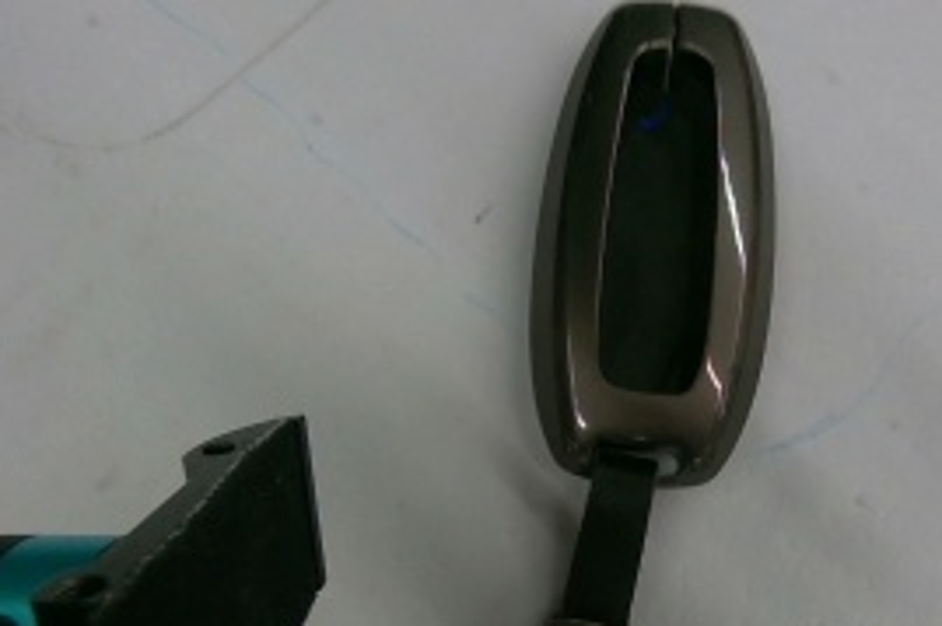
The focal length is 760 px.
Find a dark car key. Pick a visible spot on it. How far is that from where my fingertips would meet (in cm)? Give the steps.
Where the fingertips would meet: pixel (633, 463), depth ≈ 11.2 cm
Dark car key: pixel (656, 246), depth ≈ 12.6 cm
Ahead = object depth - fingertip depth = 12.6 - 11.2 = 1.4 cm
Right of the fingertips ≈ 0.5 cm
Down from the fingertips ≈ -3.5 cm
Total distance = √(ahead² + right² + down²) = √(1.4² + 0.5² + (-3.5)²) = 3.8 cm
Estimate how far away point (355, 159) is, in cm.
14.4
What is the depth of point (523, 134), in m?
0.145
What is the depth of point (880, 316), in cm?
14.1
